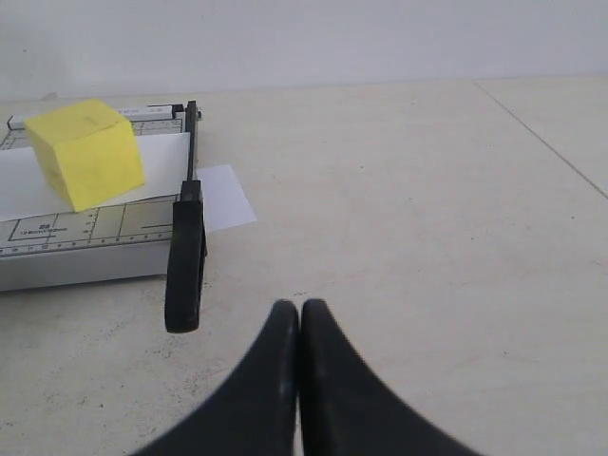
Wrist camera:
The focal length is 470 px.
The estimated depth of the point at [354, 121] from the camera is 59 centimetres.
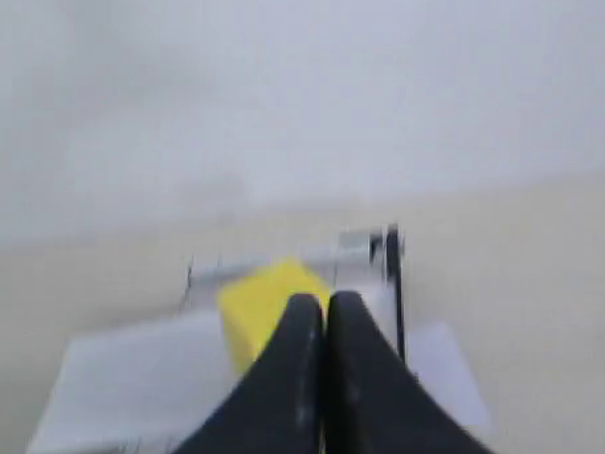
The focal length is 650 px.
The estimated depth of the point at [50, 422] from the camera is 48 centimetres.
